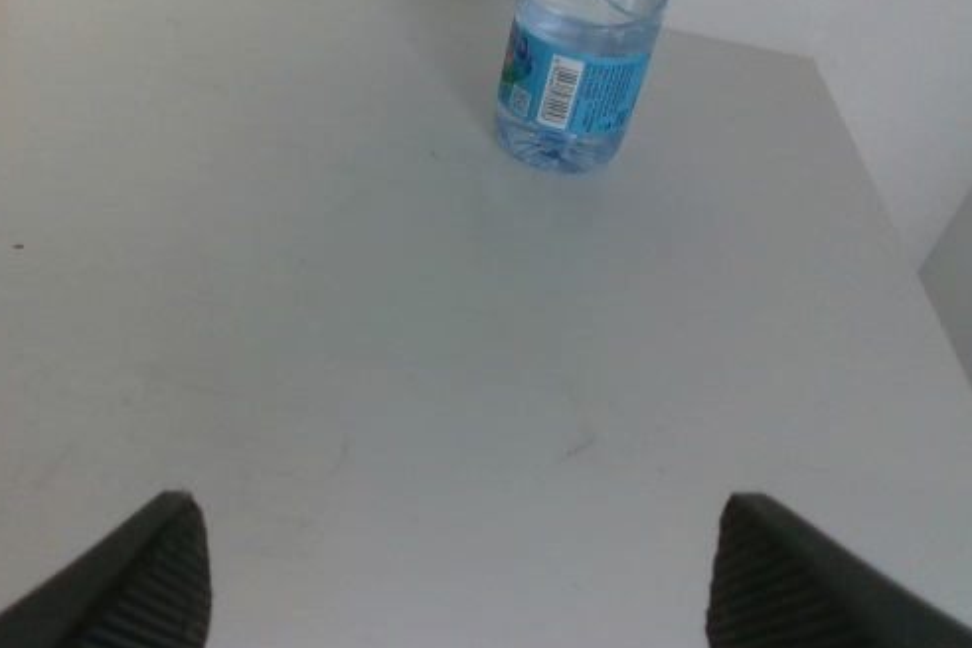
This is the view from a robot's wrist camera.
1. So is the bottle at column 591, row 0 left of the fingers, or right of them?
Looks like right.
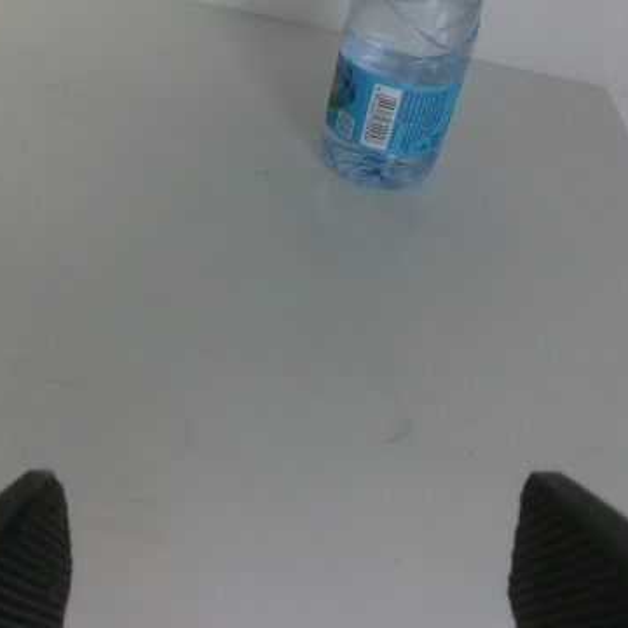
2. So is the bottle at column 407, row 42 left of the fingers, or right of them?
Looks like right.
